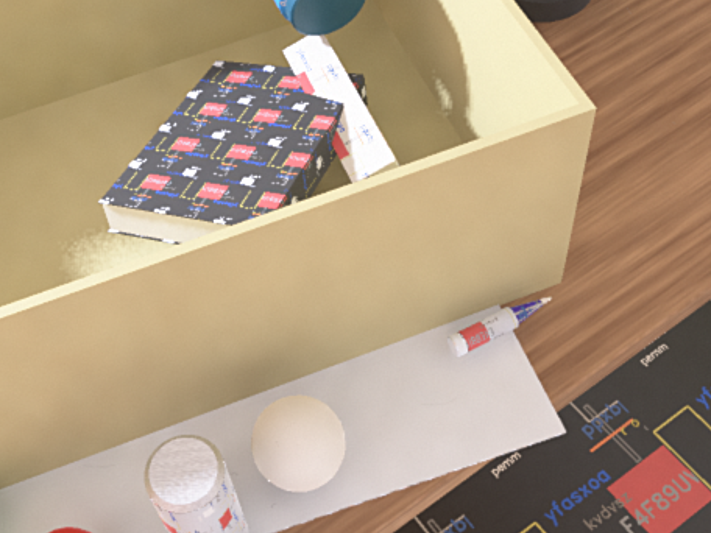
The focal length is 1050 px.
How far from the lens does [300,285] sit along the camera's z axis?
2.473 ft

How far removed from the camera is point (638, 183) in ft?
3.14

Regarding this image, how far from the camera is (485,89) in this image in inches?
34.72

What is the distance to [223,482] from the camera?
26.78 inches

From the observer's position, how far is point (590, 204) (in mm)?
947

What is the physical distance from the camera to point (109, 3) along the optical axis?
97.5 centimetres

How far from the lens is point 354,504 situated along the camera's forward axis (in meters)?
0.80

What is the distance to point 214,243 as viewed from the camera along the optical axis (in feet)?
2.21

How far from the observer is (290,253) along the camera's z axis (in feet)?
2.35
